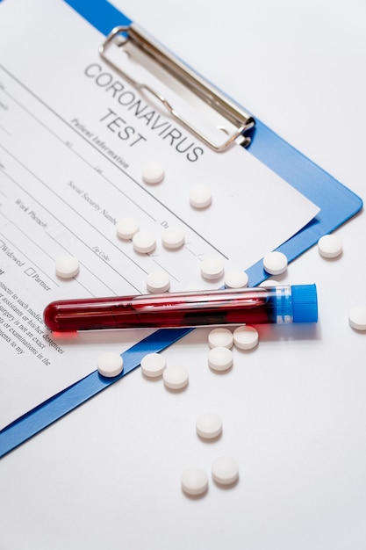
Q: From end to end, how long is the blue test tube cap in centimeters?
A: 1.6 cm
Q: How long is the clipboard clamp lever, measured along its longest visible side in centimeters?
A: 8.8 cm
